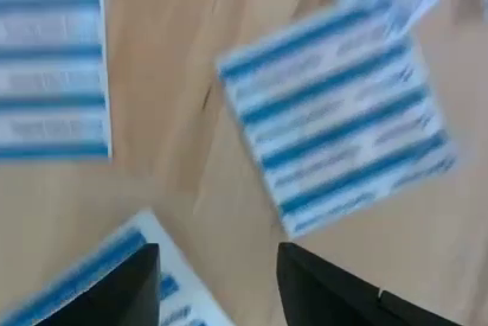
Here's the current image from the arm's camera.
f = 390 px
1. Can you tell if the blue-striped packet at pixel column 333, row 103 is to the right of your hand?
yes
2. In the photo, is the blue-striped packet at pixel column 333, row 103 further right or further left than the striped packet at pixel column 18, row 80?
right
3. gripper needs to back off from the blue-striped packet at pixel column 333, row 103 — up or down in the frame?
down
